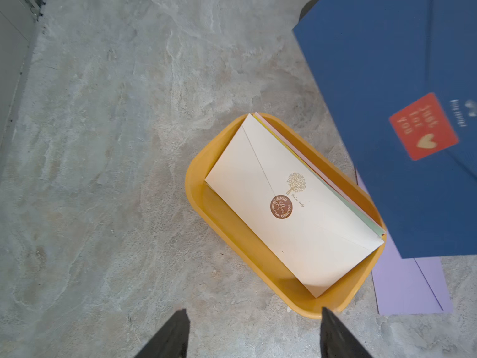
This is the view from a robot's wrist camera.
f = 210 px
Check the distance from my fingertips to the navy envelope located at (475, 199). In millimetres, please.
approx 171 mm

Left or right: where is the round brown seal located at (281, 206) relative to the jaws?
The round brown seal located at (281, 206)? right.

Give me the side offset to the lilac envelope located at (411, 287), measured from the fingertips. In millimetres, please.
225 mm to the right or so.

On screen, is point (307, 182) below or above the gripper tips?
Point (307, 182) appears above the gripper tips in the image.

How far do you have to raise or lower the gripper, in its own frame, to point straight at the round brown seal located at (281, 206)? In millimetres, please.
It's 51 mm down.

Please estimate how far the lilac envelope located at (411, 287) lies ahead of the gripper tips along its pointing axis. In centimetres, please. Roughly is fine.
That'd be 15 cm.

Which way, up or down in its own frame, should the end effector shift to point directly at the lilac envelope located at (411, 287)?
It's down.

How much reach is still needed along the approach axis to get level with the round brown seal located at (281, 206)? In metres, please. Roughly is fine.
0.18 m along the approach axis.

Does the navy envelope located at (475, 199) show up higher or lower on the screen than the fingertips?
In the photo, the navy envelope located at (475, 199) appears higher than the fingertips.

